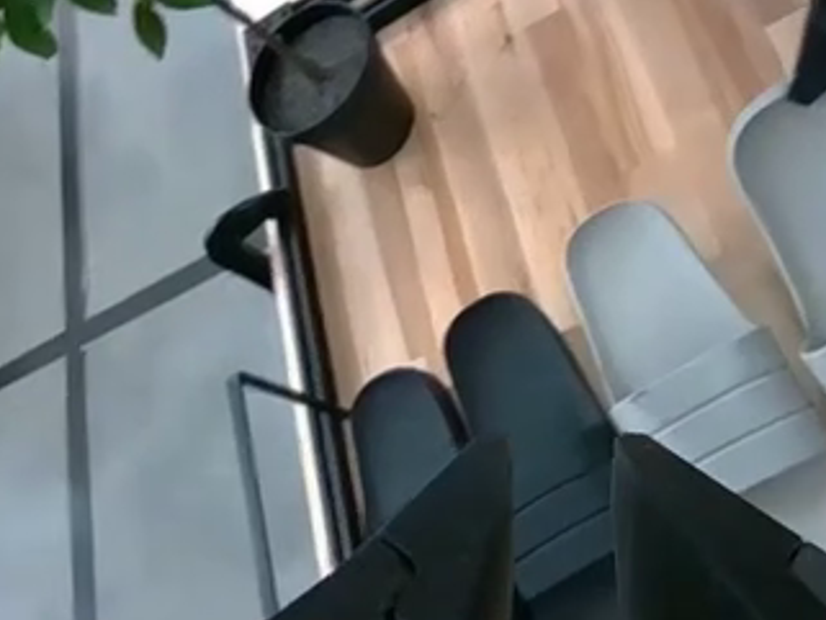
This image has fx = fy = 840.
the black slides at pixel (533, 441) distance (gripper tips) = 40.5 cm.
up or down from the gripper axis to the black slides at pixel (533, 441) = Down.
